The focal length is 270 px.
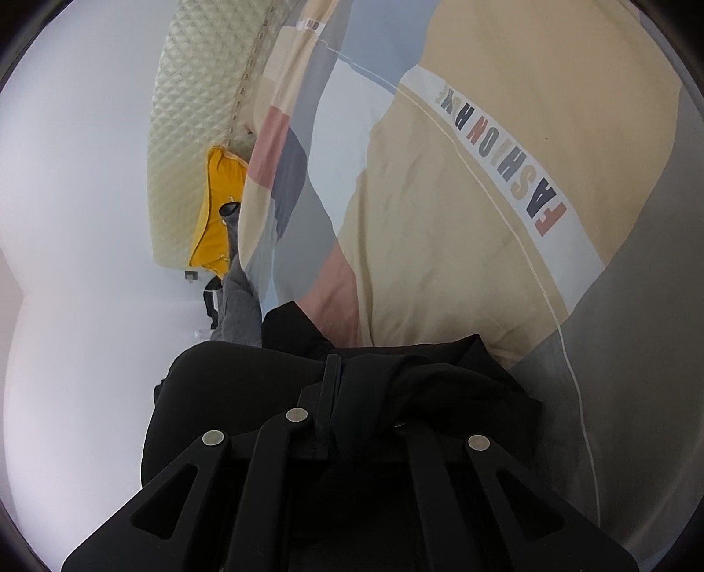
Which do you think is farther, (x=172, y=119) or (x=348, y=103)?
(x=172, y=119)

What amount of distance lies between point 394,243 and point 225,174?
0.86 m

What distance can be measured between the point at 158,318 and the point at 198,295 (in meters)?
0.35

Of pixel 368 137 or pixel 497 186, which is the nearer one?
pixel 497 186

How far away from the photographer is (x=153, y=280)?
4.717 feet

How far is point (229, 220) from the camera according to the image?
84.6 cm

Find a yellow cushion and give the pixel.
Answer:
(216, 220)

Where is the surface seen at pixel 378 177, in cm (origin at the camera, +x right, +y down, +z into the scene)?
(2.7, -10.7, 23.5)

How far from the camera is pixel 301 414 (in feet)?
0.26

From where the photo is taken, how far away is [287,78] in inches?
17.34

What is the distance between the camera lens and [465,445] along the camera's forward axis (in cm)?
6.5

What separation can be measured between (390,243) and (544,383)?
0.16 m

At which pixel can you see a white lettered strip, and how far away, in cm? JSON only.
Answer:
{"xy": [501, 154], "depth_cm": 12.2}

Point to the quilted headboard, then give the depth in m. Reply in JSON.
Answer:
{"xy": [193, 131], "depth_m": 0.767}

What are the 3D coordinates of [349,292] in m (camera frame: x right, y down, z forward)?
(0.000, -0.001, 0.289)

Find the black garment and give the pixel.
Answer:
(246, 387)

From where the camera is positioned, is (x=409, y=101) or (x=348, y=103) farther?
(x=348, y=103)

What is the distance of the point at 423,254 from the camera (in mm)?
186

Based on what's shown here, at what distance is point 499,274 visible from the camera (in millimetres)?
128

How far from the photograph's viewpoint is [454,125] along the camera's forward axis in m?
0.15

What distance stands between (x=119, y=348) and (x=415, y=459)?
6.544 ft
